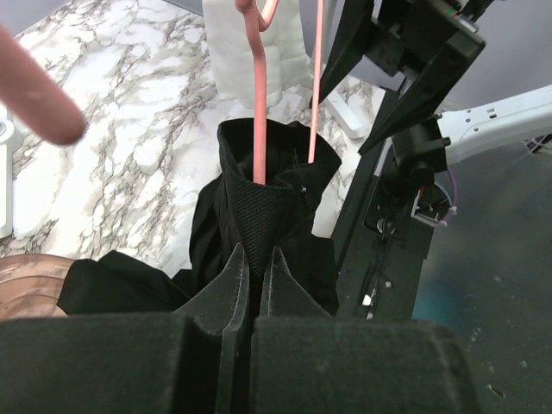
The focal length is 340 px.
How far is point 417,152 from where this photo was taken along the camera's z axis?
0.473 m

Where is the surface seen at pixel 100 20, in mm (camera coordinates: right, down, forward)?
(-379, -407, 712)

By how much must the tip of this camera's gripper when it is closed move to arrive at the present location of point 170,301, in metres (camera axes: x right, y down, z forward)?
(-0.118, 0.085, 0.238)

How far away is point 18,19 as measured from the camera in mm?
654

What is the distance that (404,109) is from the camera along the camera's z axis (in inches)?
11.02

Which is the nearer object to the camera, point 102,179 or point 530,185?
point 102,179

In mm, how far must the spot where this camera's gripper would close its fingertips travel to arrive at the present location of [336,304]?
360

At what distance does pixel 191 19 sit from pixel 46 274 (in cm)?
64.5

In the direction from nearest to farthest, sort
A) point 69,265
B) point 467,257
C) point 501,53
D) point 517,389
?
point 69,265 → point 517,389 → point 467,257 → point 501,53

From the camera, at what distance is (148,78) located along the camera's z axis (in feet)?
2.134

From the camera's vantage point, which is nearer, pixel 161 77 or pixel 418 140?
pixel 418 140

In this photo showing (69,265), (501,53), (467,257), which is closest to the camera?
(69,265)

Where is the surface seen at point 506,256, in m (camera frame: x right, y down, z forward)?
(0.389, 0.077, 0.569)

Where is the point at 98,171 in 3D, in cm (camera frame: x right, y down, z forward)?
(-28.7, -6.4, 53.5)

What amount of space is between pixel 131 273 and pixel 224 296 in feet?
1.097

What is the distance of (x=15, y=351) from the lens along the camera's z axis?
3.1 centimetres

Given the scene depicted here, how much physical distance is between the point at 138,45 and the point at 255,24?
0.721 m

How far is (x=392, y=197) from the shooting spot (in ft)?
1.908

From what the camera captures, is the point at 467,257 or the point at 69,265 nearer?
the point at 69,265

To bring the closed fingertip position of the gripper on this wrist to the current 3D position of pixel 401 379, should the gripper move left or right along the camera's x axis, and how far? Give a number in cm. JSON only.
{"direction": "right", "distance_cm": 1.7}

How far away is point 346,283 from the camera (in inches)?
19.98

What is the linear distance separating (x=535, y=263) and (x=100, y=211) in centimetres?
71.3

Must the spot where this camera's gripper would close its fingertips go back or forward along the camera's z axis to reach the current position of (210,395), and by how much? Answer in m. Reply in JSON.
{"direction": "back", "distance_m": 0.093}

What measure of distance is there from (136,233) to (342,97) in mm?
484

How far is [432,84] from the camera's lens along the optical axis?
25.7 centimetres

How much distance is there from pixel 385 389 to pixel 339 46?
310mm

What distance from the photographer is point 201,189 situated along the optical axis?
545 millimetres
